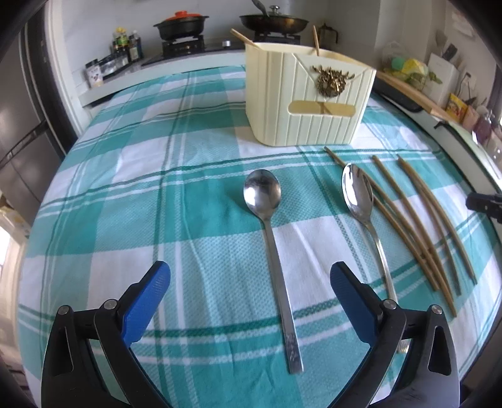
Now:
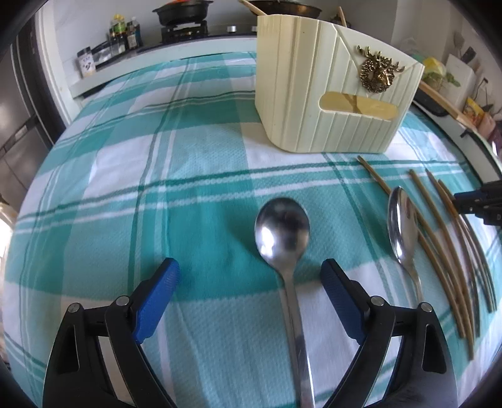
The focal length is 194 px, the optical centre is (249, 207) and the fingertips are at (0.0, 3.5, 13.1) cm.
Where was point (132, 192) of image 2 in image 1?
[156, 175]
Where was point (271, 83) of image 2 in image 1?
[254, 98]
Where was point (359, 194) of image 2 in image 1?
[322, 172]
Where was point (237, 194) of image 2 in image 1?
[232, 173]
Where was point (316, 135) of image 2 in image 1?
[289, 133]
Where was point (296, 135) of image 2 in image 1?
[274, 134]
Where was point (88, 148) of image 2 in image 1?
[111, 147]
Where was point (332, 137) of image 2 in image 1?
[302, 133]
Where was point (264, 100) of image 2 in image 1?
[251, 110]
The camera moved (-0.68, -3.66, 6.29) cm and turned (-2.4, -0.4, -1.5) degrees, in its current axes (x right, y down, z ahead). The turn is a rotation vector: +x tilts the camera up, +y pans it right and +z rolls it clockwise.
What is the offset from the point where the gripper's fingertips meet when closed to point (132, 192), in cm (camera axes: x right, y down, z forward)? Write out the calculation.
Match in image 1: (156, 175)
Lens distortion: significant, but it mostly cancels in the depth
With the camera's turn undone = (156, 175) rotated by (2.4, 0.4, 1.5) degrees = (158, 164)
Parallax in y = 164 - 192 = -28 px
Pixels from centre = 164 - 207 = -43 px
Depth = (focal length * move down - pixels from centre * move ahead) / parallax = (194 * (-3.66) - (-43) * 6.29) / (-28) = (-710.04 - (-270.47)) / (-28) = -439.57 / (-28) = 15.7 cm
Right of the camera ~ -10.8 cm
Down from the camera ~ -1.5 cm
Offset = (right, down, depth) - fingertips = (-10.8, -1.5, 15.7) - (0.0, 3.5, 13.1) = (-10.8, -5.0, 2.6) cm
Is that point where the fingertips would close? no
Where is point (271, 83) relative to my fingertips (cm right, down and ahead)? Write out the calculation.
Match in image 1: (254, 98)
Lens distortion: too large to triangulate
Depth by eye ~ 14.6 cm
Right of the camera ~ 1.9 cm
Down from the camera ~ -11.0 cm
Offset = (right, down, depth) - fingertips = (1.9, -11.0, 14.6) - (0.0, 3.5, 13.1) = (1.9, -14.5, 1.5) cm
Is that point where the fingertips would close? no
